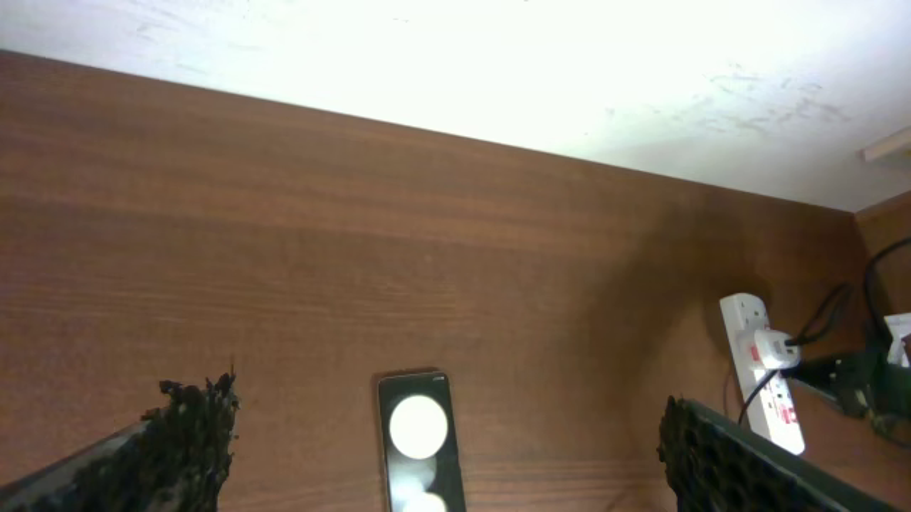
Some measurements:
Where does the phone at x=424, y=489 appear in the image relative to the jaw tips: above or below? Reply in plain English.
In the image, the phone at x=424, y=489 is below the jaw tips.

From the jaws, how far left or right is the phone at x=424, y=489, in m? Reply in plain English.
To line the gripper up with the phone at x=424, y=489, it needs to move 0.028 metres to the left.

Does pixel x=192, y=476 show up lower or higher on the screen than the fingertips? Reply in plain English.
In the camera image, pixel x=192, y=476 appears lower than the fingertips.

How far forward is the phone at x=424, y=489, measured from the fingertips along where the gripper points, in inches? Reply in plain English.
The remaining forward travel before the fingers are even with the phone at x=424, y=489 is 8.3 inches.

